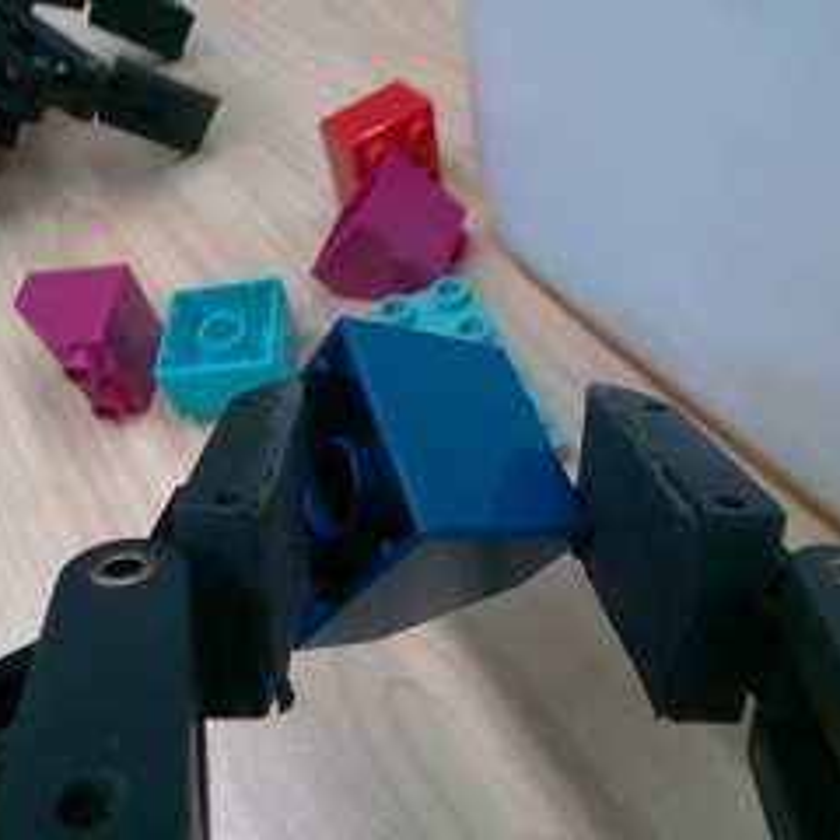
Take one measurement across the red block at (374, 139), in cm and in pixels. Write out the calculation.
Real size ≈ 3.4 cm
Edge pixels: (328, 150), (437, 126)
Size in the image = √((437 - 328)² + (150 - 126)²) = 112 px
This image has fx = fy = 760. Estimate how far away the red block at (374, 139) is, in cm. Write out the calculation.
Distance from the camera = focal length × real size / size in the image = 760 × 3.4 / 112 = 23.1 cm
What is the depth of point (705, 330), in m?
0.16
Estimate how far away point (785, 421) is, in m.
0.15
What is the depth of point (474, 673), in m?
0.16
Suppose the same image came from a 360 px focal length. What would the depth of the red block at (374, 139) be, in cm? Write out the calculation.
Distance from the camera = focal length × real size / size in the image = 360 × 3.4 / 112 = 10.9 cm
